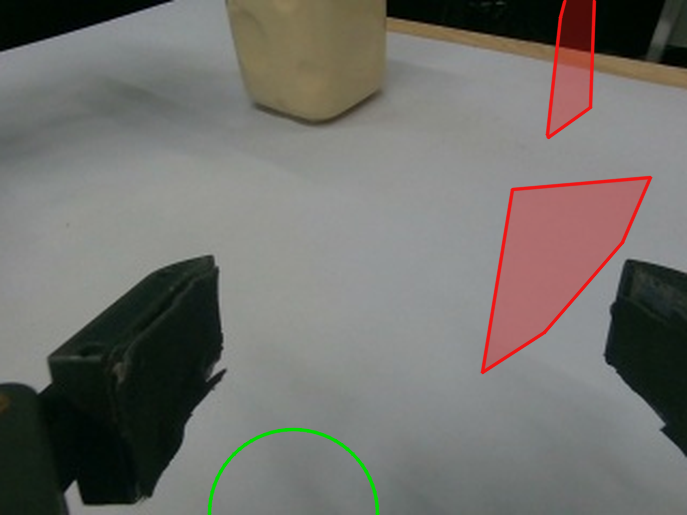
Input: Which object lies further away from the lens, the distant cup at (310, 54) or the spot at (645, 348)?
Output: The distant cup at (310, 54) is further.
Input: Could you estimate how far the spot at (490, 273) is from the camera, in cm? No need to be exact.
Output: 20 cm.
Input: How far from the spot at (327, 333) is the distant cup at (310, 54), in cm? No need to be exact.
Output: Somewhere around 18 cm.
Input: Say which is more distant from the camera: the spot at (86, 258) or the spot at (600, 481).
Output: That would be the spot at (86, 258).
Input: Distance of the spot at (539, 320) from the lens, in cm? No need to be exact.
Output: Approximately 18 cm.
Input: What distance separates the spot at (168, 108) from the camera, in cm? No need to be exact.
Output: I'd say 35 cm.
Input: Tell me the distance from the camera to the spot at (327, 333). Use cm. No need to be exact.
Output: Close to 18 cm.
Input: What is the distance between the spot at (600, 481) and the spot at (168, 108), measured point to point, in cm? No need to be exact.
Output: Somewhere around 35 cm.
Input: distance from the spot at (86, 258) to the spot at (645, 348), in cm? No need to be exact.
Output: approx 23 cm
